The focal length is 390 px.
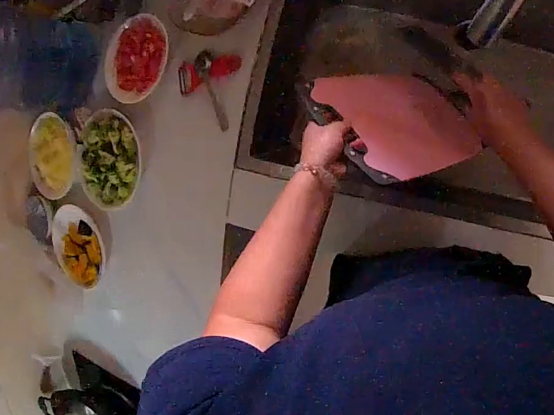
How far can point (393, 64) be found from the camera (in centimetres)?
69.9

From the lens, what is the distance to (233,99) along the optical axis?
652 mm

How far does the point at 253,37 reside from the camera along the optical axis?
621 mm

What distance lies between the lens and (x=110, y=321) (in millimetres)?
835

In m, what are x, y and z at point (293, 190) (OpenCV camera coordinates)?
(0.018, -0.019, 0.436)

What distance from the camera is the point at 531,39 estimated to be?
0.511 metres

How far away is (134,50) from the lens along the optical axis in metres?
0.669

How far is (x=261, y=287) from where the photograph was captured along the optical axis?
0.398 metres

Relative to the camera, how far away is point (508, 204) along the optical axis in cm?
54.3

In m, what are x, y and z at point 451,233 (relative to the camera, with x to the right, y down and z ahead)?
(0.263, 0.042, 0.540)

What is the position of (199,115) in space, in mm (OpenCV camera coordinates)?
(-148, -161, 680)

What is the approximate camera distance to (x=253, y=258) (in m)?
0.418
